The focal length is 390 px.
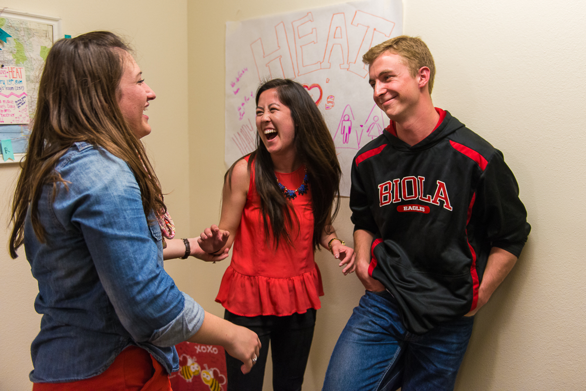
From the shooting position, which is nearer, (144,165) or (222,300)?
(144,165)

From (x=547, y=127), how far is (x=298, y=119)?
847 millimetres

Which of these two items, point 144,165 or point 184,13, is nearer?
point 144,165

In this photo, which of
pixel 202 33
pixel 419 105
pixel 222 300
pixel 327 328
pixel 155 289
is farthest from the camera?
pixel 202 33

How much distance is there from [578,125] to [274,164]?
3.40ft

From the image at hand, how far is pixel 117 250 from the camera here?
72 cm

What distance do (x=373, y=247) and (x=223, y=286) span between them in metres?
0.61

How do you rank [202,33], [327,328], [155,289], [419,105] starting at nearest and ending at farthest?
1. [155,289]
2. [419,105]
3. [327,328]
4. [202,33]

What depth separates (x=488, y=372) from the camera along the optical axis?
57.2 inches

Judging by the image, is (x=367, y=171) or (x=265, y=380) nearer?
(x=367, y=171)

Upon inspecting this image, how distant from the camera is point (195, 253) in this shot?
4.36ft

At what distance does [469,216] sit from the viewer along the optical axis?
1.26 meters

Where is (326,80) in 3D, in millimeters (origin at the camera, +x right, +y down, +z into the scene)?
(151, -519, 1779)

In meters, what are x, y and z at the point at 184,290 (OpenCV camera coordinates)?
(-0.70, 0.61, 2.53)

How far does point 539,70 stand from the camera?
4.21ft

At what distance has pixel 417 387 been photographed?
1.36m

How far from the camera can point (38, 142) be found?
0.83m

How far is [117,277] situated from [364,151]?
3.27ft

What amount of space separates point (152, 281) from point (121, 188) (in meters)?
0.19

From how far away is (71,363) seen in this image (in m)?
0.82

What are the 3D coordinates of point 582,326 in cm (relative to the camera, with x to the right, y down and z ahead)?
(93, 42, 126)

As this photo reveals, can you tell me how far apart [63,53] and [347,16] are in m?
1.21

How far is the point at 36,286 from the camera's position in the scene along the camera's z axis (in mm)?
1821
